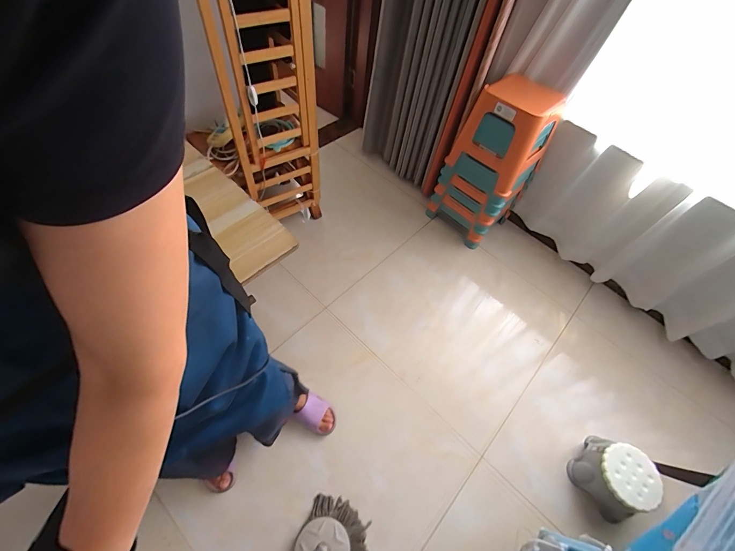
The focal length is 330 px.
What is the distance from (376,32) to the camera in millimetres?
1534

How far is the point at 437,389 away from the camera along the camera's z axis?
3.986 feet

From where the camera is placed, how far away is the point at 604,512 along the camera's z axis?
1.014 meters

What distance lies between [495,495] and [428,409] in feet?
1.037

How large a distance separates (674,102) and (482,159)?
0.537 m

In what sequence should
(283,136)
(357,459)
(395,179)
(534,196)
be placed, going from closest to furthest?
(357,459) → (283,136) → (534,196) → (395,179)

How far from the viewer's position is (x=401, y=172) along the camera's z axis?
5.626ft

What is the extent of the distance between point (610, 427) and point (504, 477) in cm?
109.4

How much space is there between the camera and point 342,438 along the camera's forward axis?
3.540ft

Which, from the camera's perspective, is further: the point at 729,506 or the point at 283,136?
the point at 283,136

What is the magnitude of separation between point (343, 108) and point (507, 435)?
177.0 centimetres

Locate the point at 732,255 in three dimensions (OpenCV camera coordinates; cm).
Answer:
(120.1, -6.5, 109.1)

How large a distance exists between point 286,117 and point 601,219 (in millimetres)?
1289

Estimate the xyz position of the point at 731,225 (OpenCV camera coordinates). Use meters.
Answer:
(1.141, -0.156, 1.039)

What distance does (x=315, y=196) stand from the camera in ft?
4.792

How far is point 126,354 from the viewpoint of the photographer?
215mm

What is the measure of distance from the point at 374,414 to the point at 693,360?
4.058 feet

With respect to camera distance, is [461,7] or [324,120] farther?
[324,120]

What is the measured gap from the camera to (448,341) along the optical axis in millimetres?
1320

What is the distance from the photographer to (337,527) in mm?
944

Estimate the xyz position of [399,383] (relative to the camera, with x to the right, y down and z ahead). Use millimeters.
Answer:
(117, 395, 1211)

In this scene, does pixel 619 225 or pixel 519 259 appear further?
pixel 519 259

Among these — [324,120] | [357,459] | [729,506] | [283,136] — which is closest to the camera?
[729,506]
